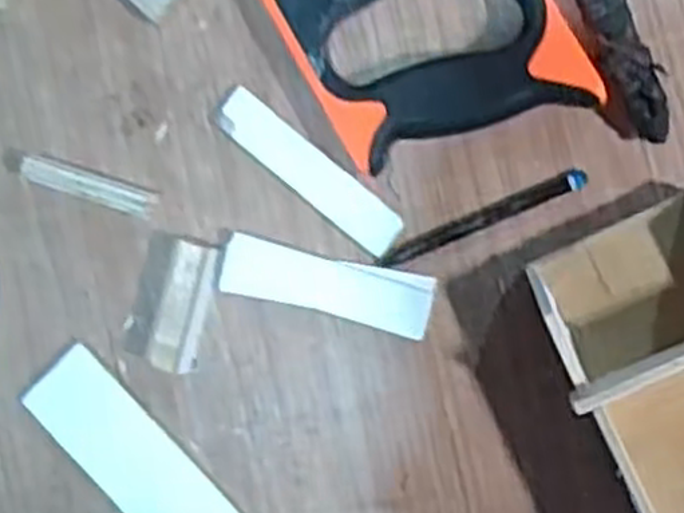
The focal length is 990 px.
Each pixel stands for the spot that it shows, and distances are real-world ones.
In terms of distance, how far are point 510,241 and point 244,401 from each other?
151 millimetres

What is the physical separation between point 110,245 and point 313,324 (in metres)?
0.108

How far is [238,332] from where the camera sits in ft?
1.586

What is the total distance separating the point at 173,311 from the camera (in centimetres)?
46.9

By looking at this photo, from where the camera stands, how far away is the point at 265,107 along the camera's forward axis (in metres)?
0.479

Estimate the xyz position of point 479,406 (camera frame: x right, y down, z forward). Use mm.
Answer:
(65, 71, 461)

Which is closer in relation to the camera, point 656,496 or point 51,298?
point 656,496

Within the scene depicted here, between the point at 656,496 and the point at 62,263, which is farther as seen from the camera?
the point at 62,263

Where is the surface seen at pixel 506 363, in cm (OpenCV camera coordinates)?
(7.8, 5.1, 46.1)

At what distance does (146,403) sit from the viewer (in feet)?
1.598

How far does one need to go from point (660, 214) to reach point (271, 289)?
0.184m

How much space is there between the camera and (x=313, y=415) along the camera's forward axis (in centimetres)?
47.6

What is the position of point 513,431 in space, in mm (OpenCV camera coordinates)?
(81, 83, 458)

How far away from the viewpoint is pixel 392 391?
18.35 inches

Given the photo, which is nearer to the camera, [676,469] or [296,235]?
[676,469]

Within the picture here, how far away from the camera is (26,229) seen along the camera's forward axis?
19.82 inches

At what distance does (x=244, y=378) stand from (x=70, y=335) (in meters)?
0.091

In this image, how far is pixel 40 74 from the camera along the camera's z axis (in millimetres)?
504

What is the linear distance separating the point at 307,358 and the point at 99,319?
0.350 ft

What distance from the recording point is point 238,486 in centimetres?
48.3

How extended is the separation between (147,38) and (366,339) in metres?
0.180
